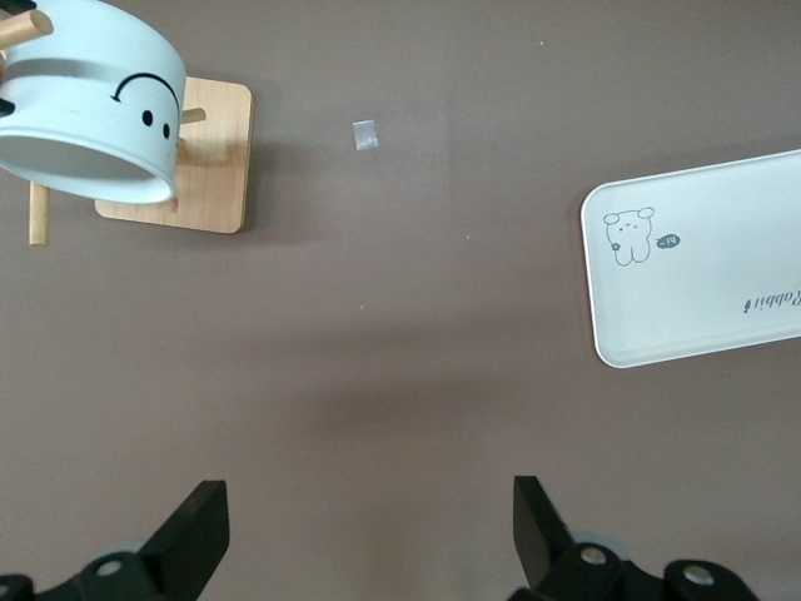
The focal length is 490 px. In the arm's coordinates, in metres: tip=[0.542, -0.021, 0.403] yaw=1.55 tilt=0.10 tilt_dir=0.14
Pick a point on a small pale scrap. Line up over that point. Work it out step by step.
Small pale scrap: pixel (366, 134)
Where the gripper would land: (390, 296)
Error right in the picture ≈ -0.023 m
Error up in the picture ≈ 0.182 m
Picture right, in the arm's axes = (cos(yaw), sin(yaw)) = (cos(1.55), sin(1.55)) = (0.021, 1.000)
Picture up, in the arm's axes = (-sin(yaw), cos(yaw)) = (-1.000, 0.021)
Move = error right × picture right + error up × picture up = -0.023 × (0.021, 1.000) + 0.182 × (-1.000, 0.021) = (-0.182, -0.019) m
Goal = tip + move = (0.542, -0.021) + (-0.182, -0.019) = (0.360, -0.040) m
Length of the move = √((-0.182)² + (-0.019)²) = 0.183 m
Lined up already (within 0.02 m)? 0.183 ≥ 0.02, so no
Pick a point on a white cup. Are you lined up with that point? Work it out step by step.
White cup: pixel (95, 87)
Where the gripper would land: (390, 296)
Error right in the picture ≈ -0.143 m
Error up in the picture ≈ 0.159 m
Picture right, in the arm's axes = (cos(yaw), sin(yaw)) = (cos(1.55), sin(1.55)) = (0.021, 1.000)
Picture up, in the arm's axes = (-sin(yaw), cos(yaw)) = (-1.000, 0.021)
Move = error right × picture right + error up × picture up = -0.143 × (0.021, 1.000) + 0.159 × (-1.000, 0.021) = (-0.162, -0.140) m
Goal = tip + move = (0.542, -0.021) + (-0.162, -0.140) = (0.380, -0.161) m
Length of the move = √((-0.162)² + (-0.140)²) = 0.214 m
Lined up (within 0.02 m)? 0.214 ≥ 0.02, so no
